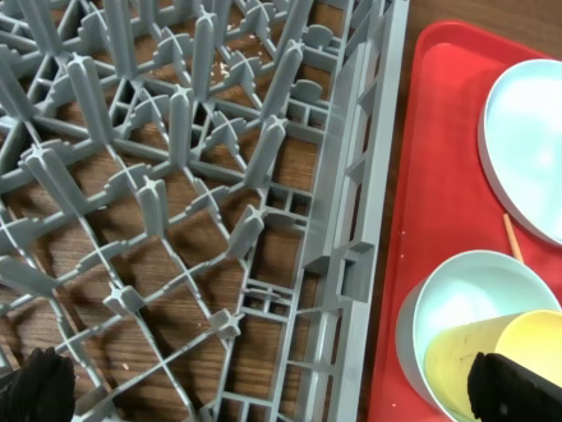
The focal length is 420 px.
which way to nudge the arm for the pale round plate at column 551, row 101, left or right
Right
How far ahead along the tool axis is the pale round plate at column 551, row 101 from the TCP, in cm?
Around 33.8 centimeters
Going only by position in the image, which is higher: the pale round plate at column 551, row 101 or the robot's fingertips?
The pale round plate at column 551, row 101
